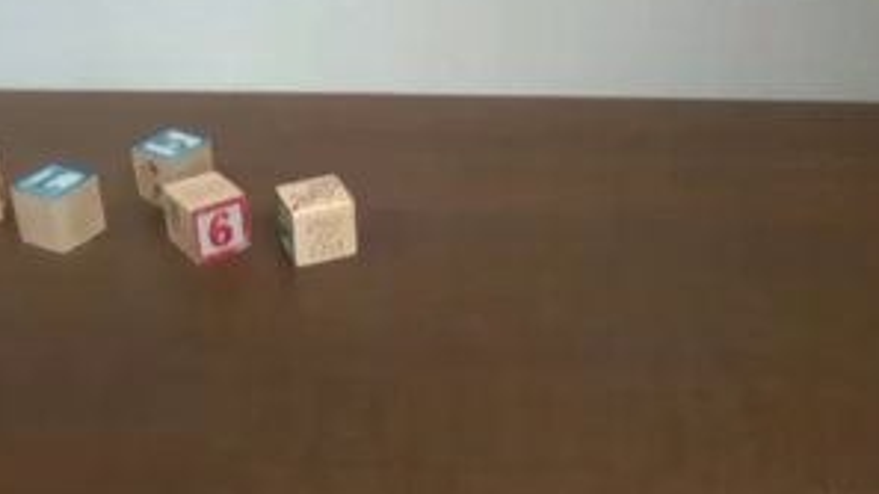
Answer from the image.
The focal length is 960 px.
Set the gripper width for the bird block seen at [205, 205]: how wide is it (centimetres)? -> 3.9
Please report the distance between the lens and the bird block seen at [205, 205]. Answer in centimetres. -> 44.5
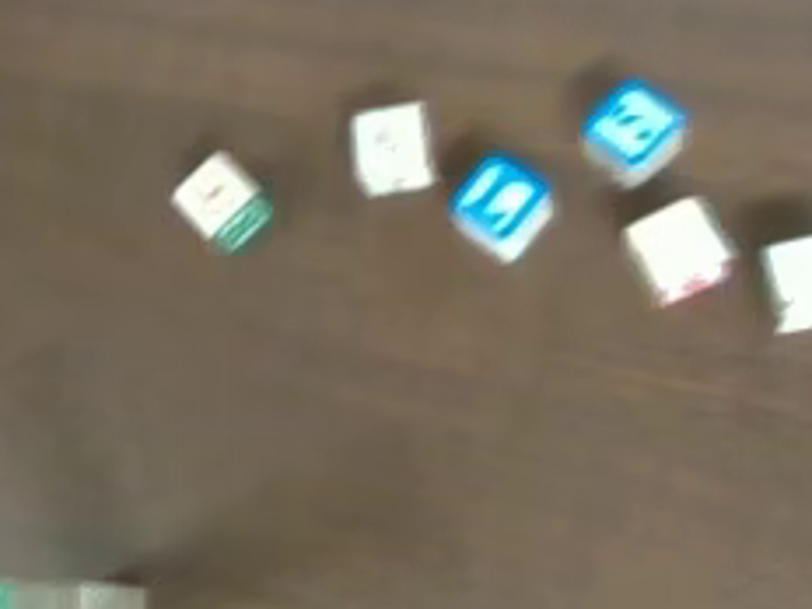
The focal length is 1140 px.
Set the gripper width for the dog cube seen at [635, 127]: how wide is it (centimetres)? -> 3.7
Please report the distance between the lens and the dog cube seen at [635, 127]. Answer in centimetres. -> 48.2
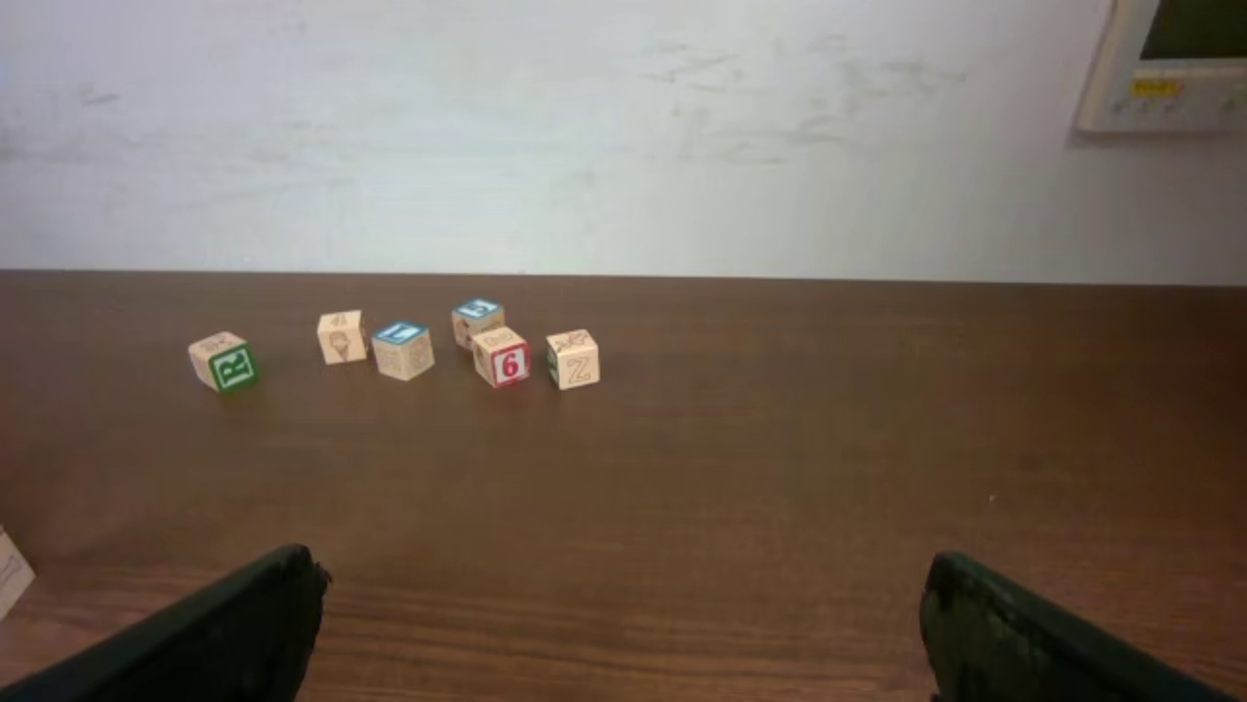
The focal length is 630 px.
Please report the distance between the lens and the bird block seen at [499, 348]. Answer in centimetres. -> 44.7
